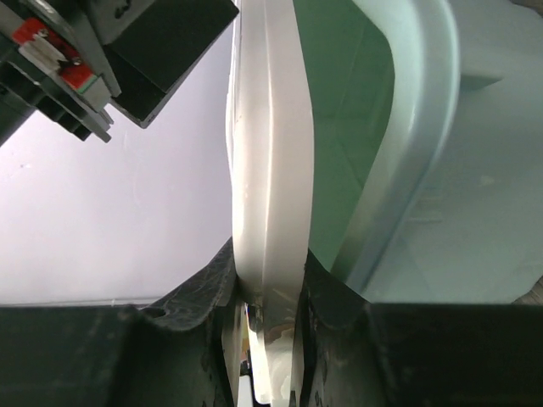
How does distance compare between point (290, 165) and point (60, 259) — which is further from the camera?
point (60, 259)

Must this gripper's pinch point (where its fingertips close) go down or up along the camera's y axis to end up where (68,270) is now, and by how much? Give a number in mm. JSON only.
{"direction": "down", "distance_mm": 88}

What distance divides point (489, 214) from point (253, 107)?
10.4 centimetres

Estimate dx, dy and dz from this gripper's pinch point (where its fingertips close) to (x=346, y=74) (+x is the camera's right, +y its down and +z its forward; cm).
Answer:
(7.7, -14.7, 21.8)

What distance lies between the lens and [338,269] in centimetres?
13.0

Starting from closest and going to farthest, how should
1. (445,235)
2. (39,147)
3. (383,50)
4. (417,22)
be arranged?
1. (417,22)
2. (445,235)
3. (383,50)
4. (39,147)

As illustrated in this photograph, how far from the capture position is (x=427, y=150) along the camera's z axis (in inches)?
3.71

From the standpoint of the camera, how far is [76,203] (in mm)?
499

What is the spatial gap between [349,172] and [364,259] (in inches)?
10.37

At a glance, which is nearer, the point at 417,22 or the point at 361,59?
the point at 417,22

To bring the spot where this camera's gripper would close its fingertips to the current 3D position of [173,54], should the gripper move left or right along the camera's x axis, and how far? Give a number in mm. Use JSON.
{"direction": "left", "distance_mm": 48}

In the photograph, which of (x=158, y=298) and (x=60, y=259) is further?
(x=158, y=298)

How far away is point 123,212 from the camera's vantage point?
51.7cm

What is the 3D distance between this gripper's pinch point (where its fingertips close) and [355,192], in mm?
226

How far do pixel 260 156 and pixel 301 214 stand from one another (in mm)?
18

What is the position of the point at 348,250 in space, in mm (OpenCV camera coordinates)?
(26, 16, 124)

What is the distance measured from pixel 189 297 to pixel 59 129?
434 millimetres

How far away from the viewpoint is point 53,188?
1.576 feet

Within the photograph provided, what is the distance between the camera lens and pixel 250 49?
0.10m

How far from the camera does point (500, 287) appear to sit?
0.19 m

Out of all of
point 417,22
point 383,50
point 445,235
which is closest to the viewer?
point 417,22

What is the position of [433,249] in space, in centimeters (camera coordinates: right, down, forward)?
(6.4, 1.8, 14.3)

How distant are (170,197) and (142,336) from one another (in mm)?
490

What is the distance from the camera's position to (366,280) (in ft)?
0.42

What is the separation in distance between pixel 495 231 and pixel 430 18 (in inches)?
3.85

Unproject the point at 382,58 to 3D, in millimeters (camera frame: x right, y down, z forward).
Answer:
(108, -142, 355)

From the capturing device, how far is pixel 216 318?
0.08 m
